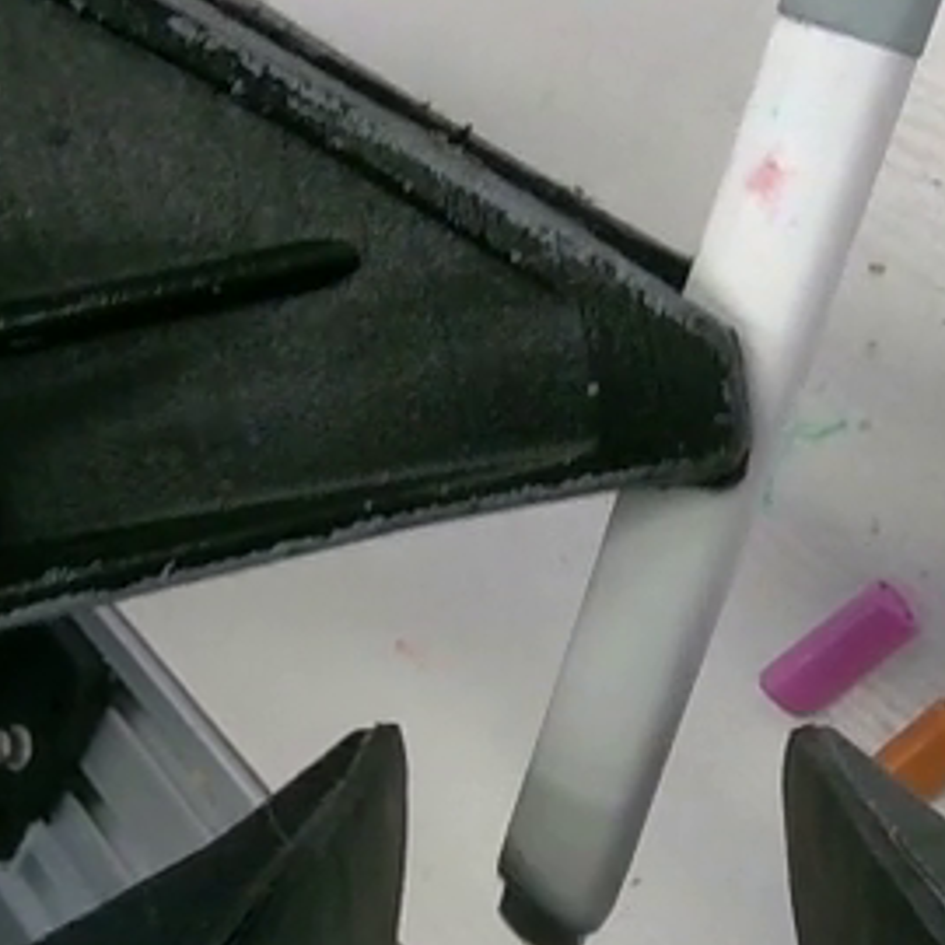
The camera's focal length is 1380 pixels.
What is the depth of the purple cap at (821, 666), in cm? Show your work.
Real size ≈ 3.1 cm
Edge pixels: (777, 701), (904, 602)
Size in the image = √((904 − 777)² + (701 − 602)²) = 161 px
Distance = focal length × real size / size in the image = 1380 × 3.1 / 161 = 26.6 cm
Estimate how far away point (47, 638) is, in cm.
39.9
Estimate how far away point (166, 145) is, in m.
0.112
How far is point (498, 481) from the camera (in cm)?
11.7
